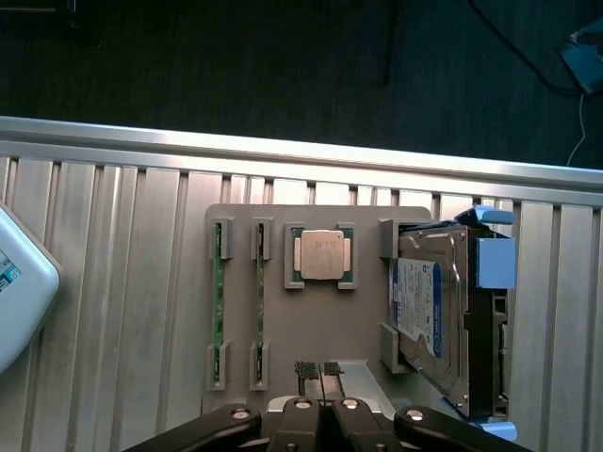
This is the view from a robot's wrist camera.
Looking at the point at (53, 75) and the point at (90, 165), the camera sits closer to the point at (90, 165).
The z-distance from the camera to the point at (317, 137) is 122 centimeters.
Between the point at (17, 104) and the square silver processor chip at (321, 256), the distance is 133 centimeters.
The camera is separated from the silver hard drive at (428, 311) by 24 centimeters.
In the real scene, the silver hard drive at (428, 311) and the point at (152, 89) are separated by 123 centimeters, point to point.
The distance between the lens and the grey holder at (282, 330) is 33 centimeters.
